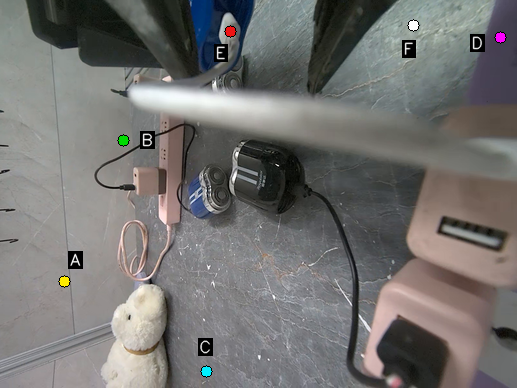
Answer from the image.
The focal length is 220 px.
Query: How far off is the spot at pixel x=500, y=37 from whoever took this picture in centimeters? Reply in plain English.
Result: About 8.2 centimetres.
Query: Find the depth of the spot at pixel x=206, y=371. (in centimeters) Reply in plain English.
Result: Roughly 34.2 centimetres.
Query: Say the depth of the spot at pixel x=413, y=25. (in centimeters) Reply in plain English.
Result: Around 12.7 centimetres.
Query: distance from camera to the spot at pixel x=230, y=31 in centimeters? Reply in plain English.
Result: About 10.0 centimetres from the camera.
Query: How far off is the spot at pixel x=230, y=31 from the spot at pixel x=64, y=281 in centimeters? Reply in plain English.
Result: They're about 85.1 centimetres apart.
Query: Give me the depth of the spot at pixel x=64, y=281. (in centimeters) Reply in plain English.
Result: Depth: 63.6 centimetres.
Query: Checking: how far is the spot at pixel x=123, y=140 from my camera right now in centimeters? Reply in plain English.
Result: About 70.8 centimetres from the camera.
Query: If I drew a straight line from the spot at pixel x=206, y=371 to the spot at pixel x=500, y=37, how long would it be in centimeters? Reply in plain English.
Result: It comes to 45.1 centimetres.
